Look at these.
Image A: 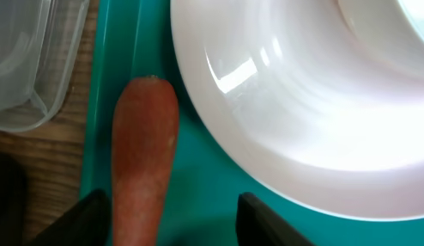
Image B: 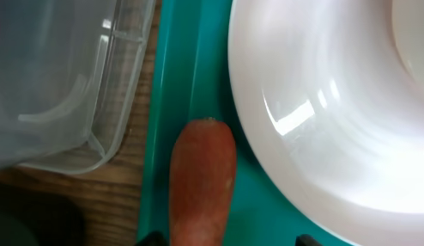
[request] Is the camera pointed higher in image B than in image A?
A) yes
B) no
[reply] A
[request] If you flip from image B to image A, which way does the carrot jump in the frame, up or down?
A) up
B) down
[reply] A
